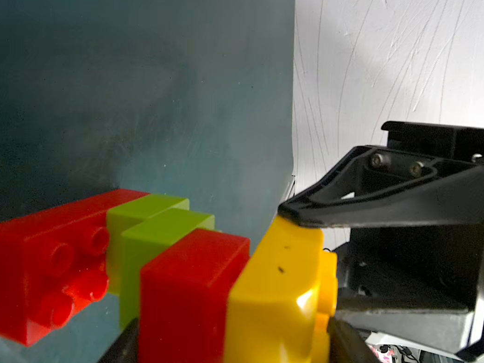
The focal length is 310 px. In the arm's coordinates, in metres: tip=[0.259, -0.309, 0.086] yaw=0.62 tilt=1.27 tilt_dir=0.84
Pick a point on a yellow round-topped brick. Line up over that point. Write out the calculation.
Yellow round-topped brick: pixel (274, 323)
Where the gripper would land: (110, 302)
Error right in the image ≈ -0.017 m (measured parallel to the ground, though from here the point appears right of the landing spot)
Error up in the image ≈ 0.022 m (measured parallel to the ground, though from here the point appears below the landing spot)
Image right, in the arm's axes = (cos(yaw), sin(yaw)) = (cos(0.62), sin(0.62)) = (0.814, 0.581)
Image up, in the arm's axes = (-sin(yaw), cos(yaw)) = (-0.581, 0.814)
Move = error right × image right + error up × image up = -0.017 × (0.814, 0.581) + 0.022 × (-0.581, 0.814) = (-0.027, 0.008) m
Goal = tip + move = (0.259, -0.309) + (-0.027, 0.008) = (0.232, -0.301) m
Length of the move = √((-0.027)² + 0.008²) = 0.028 m
Already lined up (within 0.02 m)? 0.028 ≥ 0.02, so no
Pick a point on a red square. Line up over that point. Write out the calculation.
Red square: pixel (186, 305)
Where the gripper would land: (110, 302)
Error right in the image ≈ -0.021 m (measured parallel to the ground, though from here the point appears right of the landing spot)
Error up in the image ≈ 0.025 m
Image right, in the arm's axes = (cos(yaw), sin(yaw)) = (cos(0.62), sin(0.62)) = (0.814, 0.581)
Image up, in the arm's axes = (-sin(yaw), cos(yaw)) = (-0.581, 0.814)
Move = error right × image right + error up × image up = -0.021 × (0.814, 0.581) + 0.025 × (-0.581, 0.814) = (-0.032, 0.008) m
Goal = tip + move = (0.259, -0.309) + (-0.032, 0.008) = (0.227, -0.301) m
Length of the move = √((-0.032)² + 0.008²) = 0.033 m
Already lined up (within 0.02 m)? 0.033 ≥ 0.02, so no
